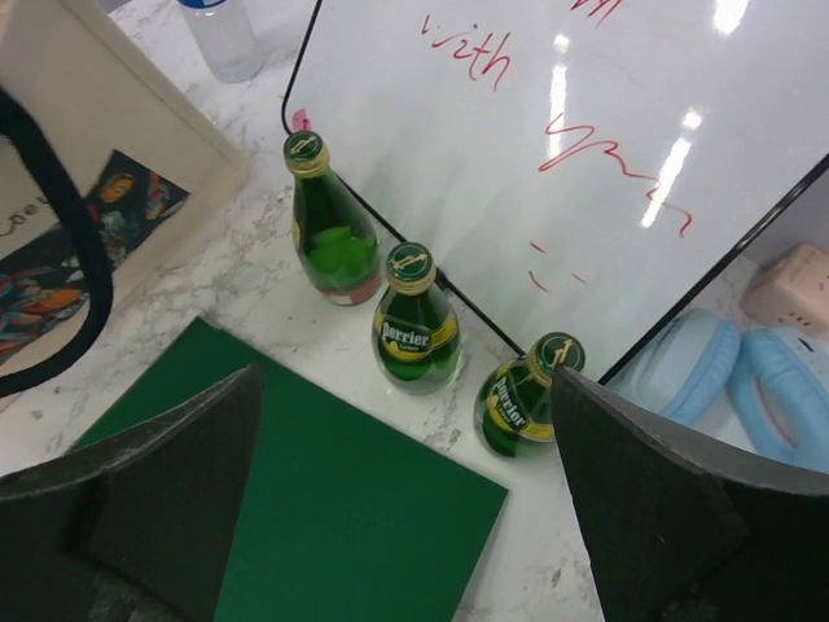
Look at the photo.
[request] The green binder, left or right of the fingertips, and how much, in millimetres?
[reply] Left: 33 mm.
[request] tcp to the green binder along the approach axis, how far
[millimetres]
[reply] 43 mm.
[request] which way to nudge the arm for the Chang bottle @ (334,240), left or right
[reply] Left.
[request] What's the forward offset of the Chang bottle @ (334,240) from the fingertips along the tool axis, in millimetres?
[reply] 210 mm.
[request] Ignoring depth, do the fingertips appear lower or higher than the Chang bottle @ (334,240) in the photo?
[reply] Lower.
